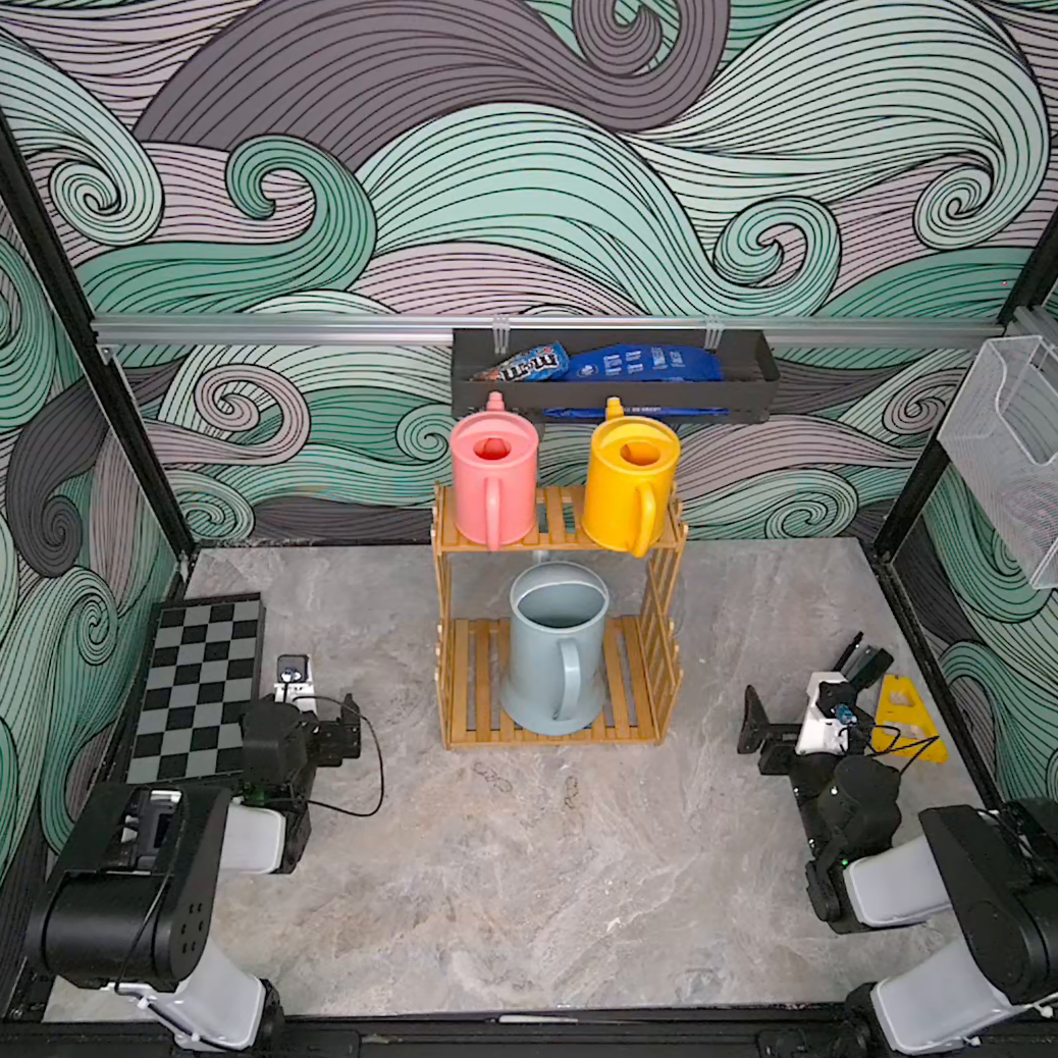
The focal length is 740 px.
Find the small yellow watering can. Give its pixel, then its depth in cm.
(630, 462), 75.9 cm
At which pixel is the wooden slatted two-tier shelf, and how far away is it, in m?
(644, 664), 1.055 m
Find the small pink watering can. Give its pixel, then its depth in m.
(494, 457), 0.766 m
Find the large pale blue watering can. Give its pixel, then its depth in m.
(559, 619), 0.846 m
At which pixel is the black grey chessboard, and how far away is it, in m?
(206, 649), 1.054 m
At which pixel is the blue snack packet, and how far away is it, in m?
(699, 363), 0.940 m
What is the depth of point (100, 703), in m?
1.032
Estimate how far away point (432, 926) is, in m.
0.847
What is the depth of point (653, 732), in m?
0.984
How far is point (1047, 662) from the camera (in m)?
0.924
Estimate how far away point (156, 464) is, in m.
1.141
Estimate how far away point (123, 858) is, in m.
0.528
